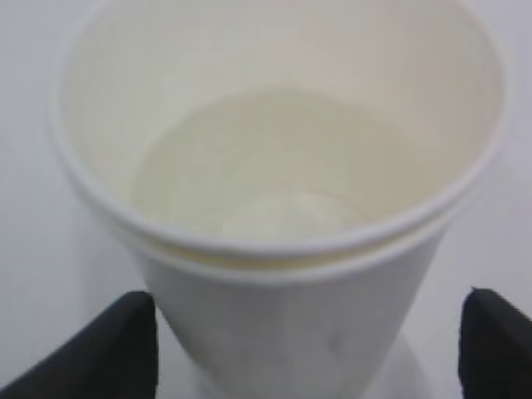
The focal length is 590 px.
(1) Along the approach direction, how far must the gripper still advance to reach the cup at pixel (276,224)?
A: 3.1 cm B: 2.0 cm C: 4.7 cm
Solution: C
(2) Which way should you move, and how far in each direction, so you point directly at the cup at pixel (276,224)?
Solution: 0.9 cm left, 0.3 cm up
